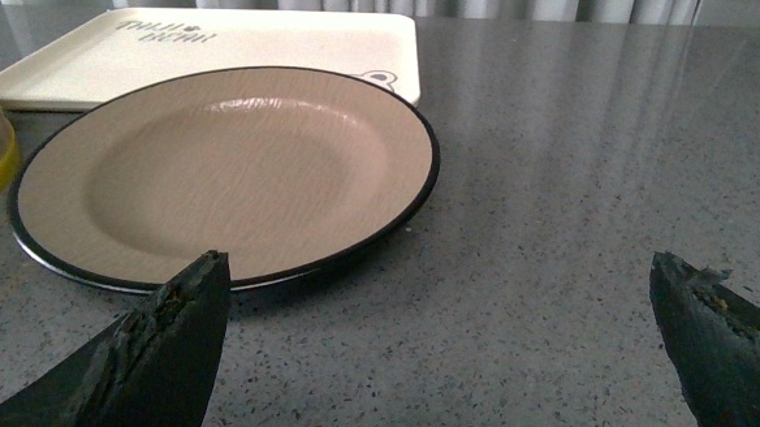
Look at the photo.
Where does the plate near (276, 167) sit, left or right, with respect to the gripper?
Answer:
left
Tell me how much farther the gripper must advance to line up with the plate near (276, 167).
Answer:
0.195 metres
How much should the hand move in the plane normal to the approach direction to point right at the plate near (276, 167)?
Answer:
left 0.076 metres, down 0.099 metres
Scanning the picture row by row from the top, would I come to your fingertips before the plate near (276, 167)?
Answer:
no
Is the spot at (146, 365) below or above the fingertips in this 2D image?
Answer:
below
